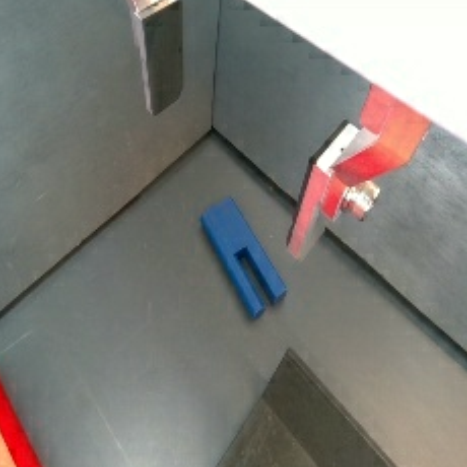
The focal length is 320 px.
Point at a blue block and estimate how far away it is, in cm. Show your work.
Pixel: (228, 230)
Opposite edges: (225, 267), (260, 247)
Apparent size = √((260 - 225)² + (267 - 247)²) = 40 px
Actual size ≈ 3.9 cm
Distance = focal length · actual size / apparent size = 320 · 3.9 / 40 = 31.2 cm
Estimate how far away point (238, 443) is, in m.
0.246
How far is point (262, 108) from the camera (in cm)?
37.5
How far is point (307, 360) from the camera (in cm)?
28.3
